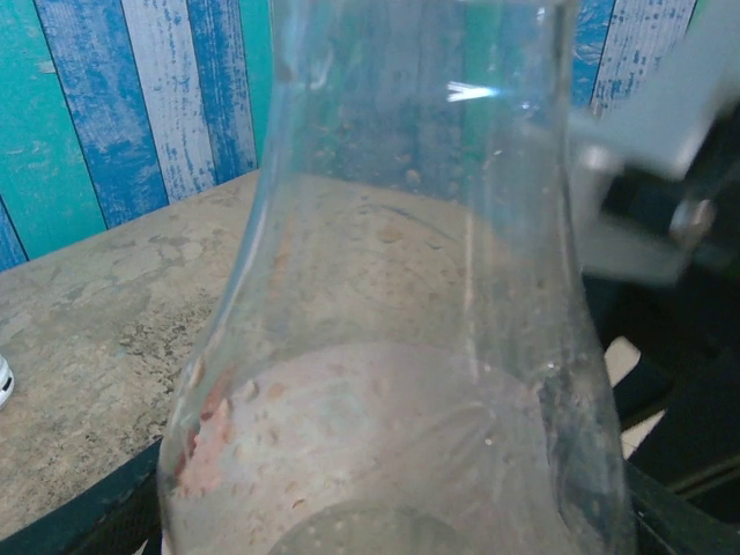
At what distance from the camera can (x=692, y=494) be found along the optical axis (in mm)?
108

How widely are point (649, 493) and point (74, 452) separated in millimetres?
312

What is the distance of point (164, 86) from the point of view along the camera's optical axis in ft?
1.921

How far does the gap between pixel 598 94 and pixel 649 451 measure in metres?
0.578

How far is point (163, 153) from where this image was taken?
23.89 inches

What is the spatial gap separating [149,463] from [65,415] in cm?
28.9

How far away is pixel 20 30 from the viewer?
43.7cm

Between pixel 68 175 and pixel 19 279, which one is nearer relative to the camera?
pixel 19 279

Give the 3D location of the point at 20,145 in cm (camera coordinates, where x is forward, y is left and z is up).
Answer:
(45.7, 36.0, 13.6)

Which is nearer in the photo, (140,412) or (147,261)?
(140,412)

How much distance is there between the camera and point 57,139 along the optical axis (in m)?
0.486

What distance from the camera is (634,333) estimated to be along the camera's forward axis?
5.73 inches

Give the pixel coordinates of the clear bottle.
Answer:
(416,290)

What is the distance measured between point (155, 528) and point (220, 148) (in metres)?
0.697

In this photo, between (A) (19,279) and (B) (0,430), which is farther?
(A) (19,279)

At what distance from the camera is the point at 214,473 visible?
0.226 feet

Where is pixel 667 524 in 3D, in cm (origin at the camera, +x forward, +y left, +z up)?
(6.1, -4.0, -3.3)

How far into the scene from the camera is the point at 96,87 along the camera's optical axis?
0.511 meters
